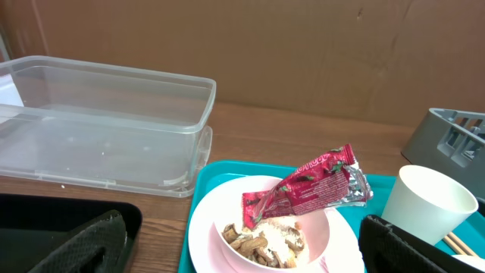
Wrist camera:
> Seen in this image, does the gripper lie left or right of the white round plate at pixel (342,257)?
left
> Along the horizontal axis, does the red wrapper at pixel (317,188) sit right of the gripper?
Yes
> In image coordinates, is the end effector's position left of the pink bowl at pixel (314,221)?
Yes
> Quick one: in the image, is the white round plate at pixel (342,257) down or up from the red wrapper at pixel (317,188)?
down
